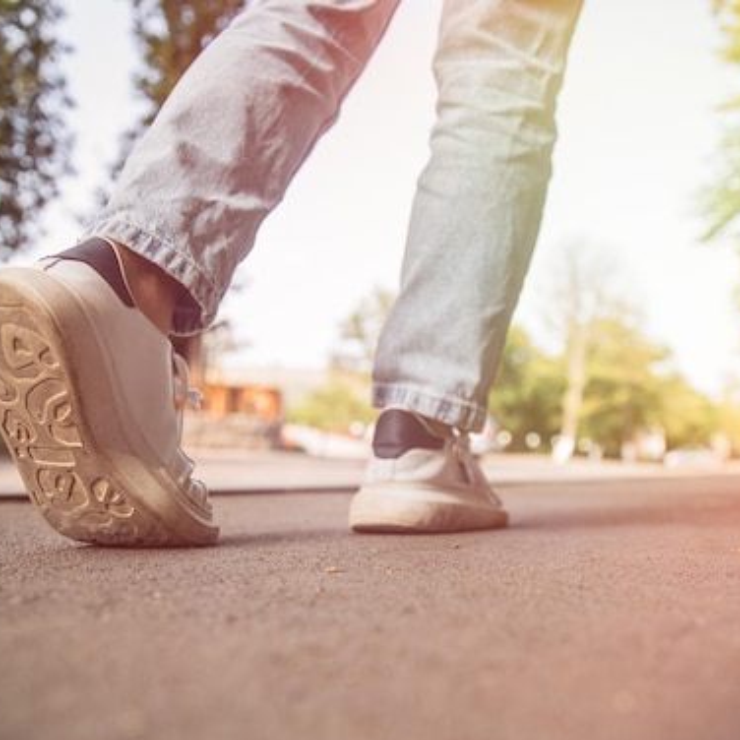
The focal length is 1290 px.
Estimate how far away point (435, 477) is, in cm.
121.4
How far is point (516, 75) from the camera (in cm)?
125.8
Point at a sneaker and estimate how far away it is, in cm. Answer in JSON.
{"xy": [87, 402], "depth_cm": 94.1}
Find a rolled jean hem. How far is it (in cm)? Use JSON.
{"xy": [166, 264], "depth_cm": 100.0}
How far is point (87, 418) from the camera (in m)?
0.945
